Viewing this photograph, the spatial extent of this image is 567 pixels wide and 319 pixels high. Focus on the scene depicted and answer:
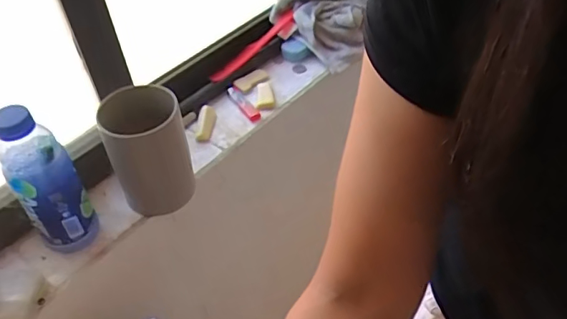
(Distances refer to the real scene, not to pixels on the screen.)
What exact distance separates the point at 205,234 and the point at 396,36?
643 mm

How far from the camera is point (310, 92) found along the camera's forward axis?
35.21 inches

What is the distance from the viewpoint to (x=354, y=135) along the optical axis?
0.33 metres

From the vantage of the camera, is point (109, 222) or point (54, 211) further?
point (109, 222)

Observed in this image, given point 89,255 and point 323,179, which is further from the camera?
point 323,179

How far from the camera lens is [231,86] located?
2.809 ft

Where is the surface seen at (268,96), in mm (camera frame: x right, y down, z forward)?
(-26, -107, 862)

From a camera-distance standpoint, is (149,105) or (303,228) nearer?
(149,105)

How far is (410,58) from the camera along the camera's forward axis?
276 millimetres

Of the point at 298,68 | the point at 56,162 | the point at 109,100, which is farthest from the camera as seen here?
the point at 298,68

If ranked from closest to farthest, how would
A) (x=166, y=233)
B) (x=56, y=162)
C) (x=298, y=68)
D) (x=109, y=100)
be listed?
(x=56, y=162) → (x=109, y=100) → (x=166, y=233) → (x=298, y=68)

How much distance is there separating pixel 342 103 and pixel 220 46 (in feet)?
0.85

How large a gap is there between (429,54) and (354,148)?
86 millimetres

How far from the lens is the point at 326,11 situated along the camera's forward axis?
93.9cm

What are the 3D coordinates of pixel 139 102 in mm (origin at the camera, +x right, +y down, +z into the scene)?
(-189, -75, 661)

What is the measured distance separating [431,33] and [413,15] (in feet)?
0.04

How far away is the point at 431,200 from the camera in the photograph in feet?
1.12

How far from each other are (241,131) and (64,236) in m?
0.31

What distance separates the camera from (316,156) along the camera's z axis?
3.293 ft

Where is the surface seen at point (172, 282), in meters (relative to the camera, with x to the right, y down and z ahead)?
(-0.188, 0.209, 0.857)

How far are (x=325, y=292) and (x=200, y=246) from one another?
533mm

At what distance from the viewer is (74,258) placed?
638 mm

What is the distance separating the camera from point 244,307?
990 mm
